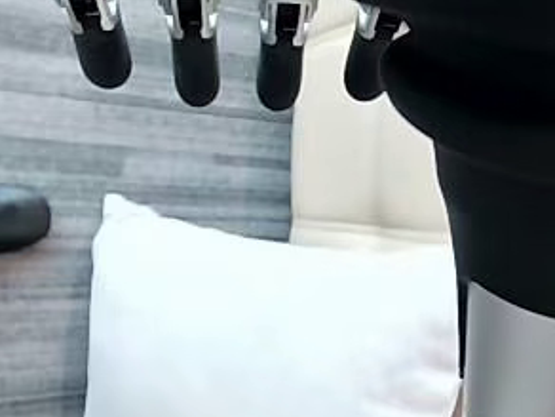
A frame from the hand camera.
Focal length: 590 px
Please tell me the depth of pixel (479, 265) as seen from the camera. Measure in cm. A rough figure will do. 7 centimetres.
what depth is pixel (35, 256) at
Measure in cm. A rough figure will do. 59 centimetres.
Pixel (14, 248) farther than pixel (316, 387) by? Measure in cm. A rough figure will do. 17 centimetres.
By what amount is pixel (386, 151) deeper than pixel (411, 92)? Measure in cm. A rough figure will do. 43 centimetres.
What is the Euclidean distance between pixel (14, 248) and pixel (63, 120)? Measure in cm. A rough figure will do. 14 centimetres.
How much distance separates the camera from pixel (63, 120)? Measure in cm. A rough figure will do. 60 centimetres.
